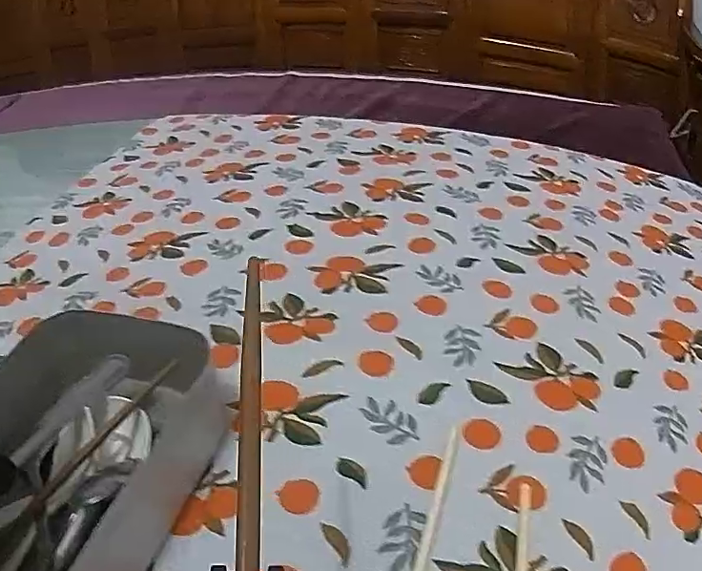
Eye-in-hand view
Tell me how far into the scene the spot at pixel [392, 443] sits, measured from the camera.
Roughly 30.3 centimetres
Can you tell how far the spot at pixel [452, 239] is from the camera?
Roughly 46.6 centimetres
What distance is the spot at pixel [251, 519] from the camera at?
Roughly 12.0 centimetres
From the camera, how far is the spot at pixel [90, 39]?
Roughly 142.9 centimetres
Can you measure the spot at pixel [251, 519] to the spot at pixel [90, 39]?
Roughly 165.4 centimetres
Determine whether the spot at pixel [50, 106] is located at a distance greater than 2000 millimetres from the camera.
No
